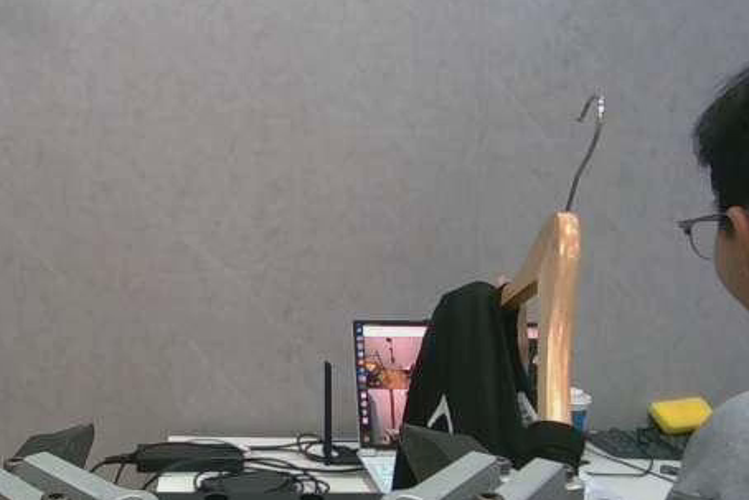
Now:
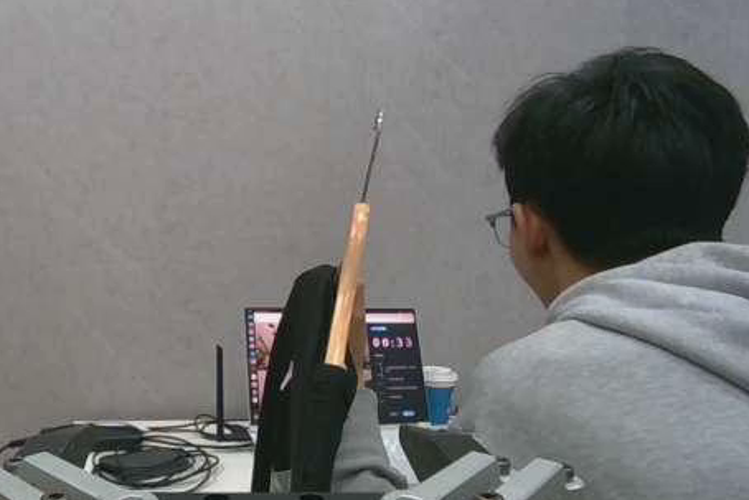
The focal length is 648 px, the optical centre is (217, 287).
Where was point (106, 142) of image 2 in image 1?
[203, 144]
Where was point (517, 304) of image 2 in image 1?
[655, 318]
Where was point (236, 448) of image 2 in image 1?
[345, 472]
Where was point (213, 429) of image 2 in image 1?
[319, 451]
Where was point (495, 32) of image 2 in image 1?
[633, 13]
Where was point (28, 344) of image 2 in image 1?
[122, 354]
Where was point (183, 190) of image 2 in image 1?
[284, 194]
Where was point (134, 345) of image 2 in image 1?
[231, 357]
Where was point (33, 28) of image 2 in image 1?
[130, 28]
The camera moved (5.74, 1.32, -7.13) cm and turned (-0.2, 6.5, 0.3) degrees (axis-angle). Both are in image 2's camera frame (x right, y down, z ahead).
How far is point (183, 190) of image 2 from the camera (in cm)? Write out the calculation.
Match in image 1: (284, 194)
Lens distortion: small
Corrected for the turn = (284, 194) rotated by (0.2, -6.5, -0.3) degrees = (210, 192)
Parallax in x = 210 - 183 = 27 px
Pixels from centre = 210 - 217 = -7 px
Depth = (focal length × move right - pixels from centre × move ahead) / parallax = (648 × 5.74 - (-7) × (-7.13)) / 27 = (3719.52 - 49.91) / 27 = 3669.61 / 27 = 135.9 cm
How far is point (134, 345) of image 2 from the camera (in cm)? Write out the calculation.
Match in image 1: (231, 357)
Lens distortion: small
Corrected for the turn = (231, 357) rotated by (0.2, -6.5, -0.3) degrees = (158, 355)
Parallax in x = 158 - 134 = 24 px
Pixels from centre = 158 - 217 = -59 px
Depth = (focal length × move right - pixels from centre × move ahead) / parallax = (648 × 5.74 - (-59) × (-7.13)) / 24 = (3719.52 - 420.67) / 24 = 3298.85 / 24 = 137.5 cm
